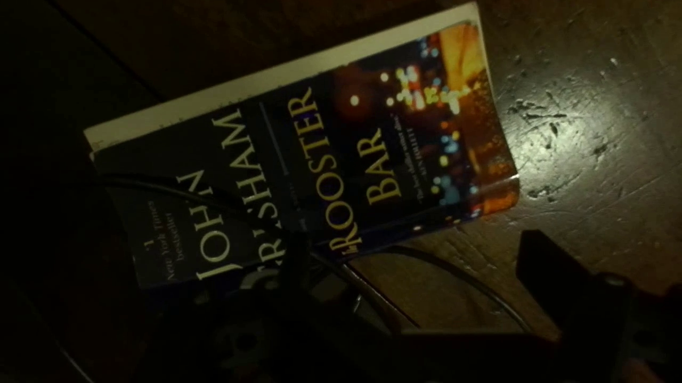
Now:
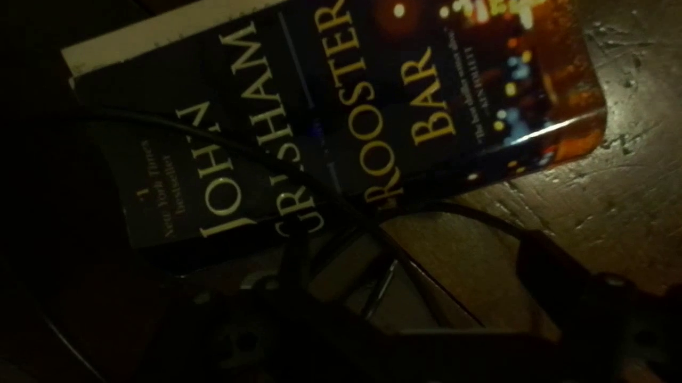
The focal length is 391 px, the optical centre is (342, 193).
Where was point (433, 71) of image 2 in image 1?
[383, 146]
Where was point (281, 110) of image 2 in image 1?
[262, 177]
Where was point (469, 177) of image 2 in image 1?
[414, 229]
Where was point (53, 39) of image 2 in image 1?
[73, 113]
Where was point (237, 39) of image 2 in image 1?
[226, 122]
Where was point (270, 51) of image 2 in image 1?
[253, 131]
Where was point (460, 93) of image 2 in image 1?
[404, 164]
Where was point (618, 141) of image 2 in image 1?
[543, 191]
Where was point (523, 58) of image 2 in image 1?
[453, 137]
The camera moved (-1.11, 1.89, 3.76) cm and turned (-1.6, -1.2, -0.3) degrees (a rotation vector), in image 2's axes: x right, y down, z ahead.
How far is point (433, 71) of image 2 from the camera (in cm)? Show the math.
Match in image 1: (383, 146)
Lens distortion: small
Corrected for the turn = (383, 146) rotated by (1.6, 1.2, 0.3) degrees = (392, 135)
Parallax in y = 135 − 71 = 64 px
Pixels from centre = 135 − 193 = -58 px
Depth = (focal length × move down − pixels from centre × move ahead) ÷ parallax = (391 × 1.89 − (-58) × 3.76) ÷ 64 = (738.99 − (-218.08)) ÷ 64 = 957.07 ÷ 64 = 15.0 cm
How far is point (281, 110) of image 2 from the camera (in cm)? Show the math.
Match in image 1: (262, 177)
Lens distortion: small
Corrected for the turn = (262, 177) rotated by (1.6, 1.2, 0.3) degrees = (270, 166)
Parallax in y = 166 − 110 = 56 px
Pixels from centre = 166 − 193 = -27 px
Depth = (focal length × move down − pixels from centre × move ahead) ÷ parallax = (391 × 1.89 − (-27) × 3.76) ÷ 56 = (738.99 − (-101.52)) ÷ 56 = 840.51 ÷ 56 = 15.0 cm
